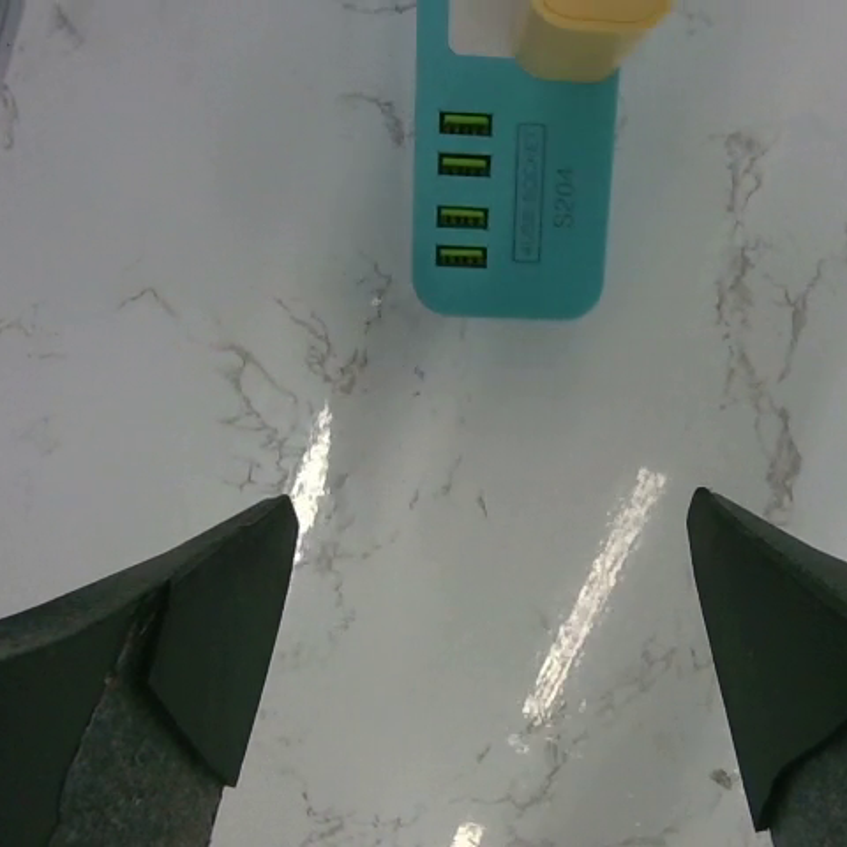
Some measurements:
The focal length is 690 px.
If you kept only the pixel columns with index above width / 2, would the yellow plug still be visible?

yes

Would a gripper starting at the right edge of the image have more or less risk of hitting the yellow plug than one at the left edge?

more

